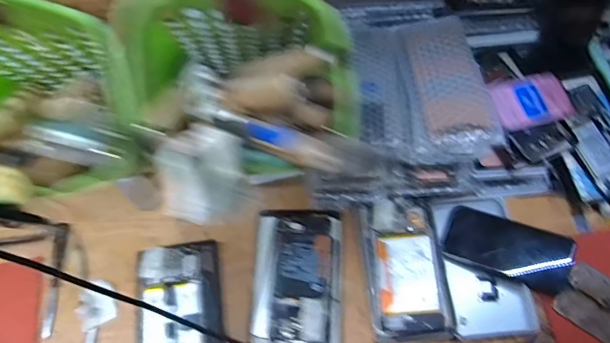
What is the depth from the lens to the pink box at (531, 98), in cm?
56.2
